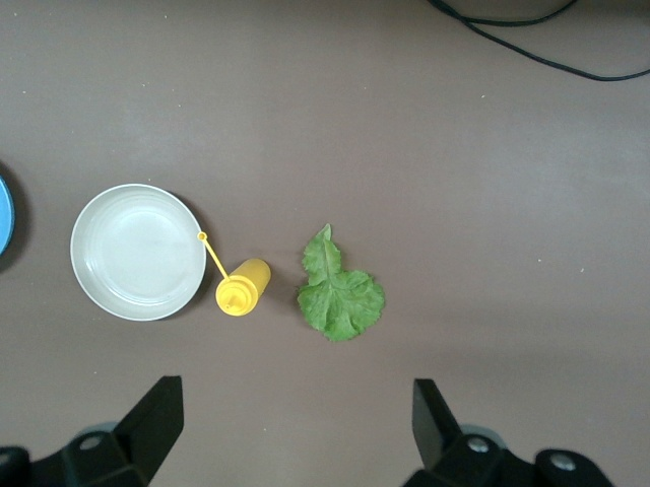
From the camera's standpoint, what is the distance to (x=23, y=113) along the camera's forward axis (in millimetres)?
564

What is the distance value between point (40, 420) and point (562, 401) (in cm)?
80.1

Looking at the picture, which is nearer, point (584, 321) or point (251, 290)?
point (251, 290)

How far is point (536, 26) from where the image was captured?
53.2 cm

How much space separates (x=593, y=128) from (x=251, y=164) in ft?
1.583

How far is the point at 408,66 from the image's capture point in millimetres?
542

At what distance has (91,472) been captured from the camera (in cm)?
9.4

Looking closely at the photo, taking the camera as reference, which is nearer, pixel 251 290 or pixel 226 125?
pixel 251 290

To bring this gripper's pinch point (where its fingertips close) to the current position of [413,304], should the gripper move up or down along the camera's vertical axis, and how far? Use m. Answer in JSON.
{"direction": "down", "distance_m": 0.028}

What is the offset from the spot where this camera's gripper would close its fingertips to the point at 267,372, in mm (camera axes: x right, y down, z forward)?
(-79, 133, 426)

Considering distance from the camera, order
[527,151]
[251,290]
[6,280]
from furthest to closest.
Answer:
1. [6,280]
2. [527,151]
3. [251,290]

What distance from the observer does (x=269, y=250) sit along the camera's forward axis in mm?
572

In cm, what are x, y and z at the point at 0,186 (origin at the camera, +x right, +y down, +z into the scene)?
(-46.8, -8.4, 55.8)

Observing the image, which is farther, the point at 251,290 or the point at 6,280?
the point at 6,280

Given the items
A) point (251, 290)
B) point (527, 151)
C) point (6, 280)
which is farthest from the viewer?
point (6, 280)

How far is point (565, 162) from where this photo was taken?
0.548 meters

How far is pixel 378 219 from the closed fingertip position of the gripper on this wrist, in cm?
42.0

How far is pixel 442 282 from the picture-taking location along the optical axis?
1.867ft

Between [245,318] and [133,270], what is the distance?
17.8cm

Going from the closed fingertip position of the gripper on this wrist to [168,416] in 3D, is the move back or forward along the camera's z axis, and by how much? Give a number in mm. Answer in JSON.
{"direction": "back", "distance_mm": 28}

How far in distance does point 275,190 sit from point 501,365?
420 mm

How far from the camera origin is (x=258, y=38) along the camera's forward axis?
0.544 metres

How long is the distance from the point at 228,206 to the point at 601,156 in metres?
0.533

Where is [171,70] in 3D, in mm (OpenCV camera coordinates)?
(-221, -247, 552)

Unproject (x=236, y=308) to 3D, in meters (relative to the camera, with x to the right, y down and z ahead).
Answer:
(-0.100, 0.070, 0.429)

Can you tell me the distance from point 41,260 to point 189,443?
359 mm

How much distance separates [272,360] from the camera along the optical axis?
1.929 ft
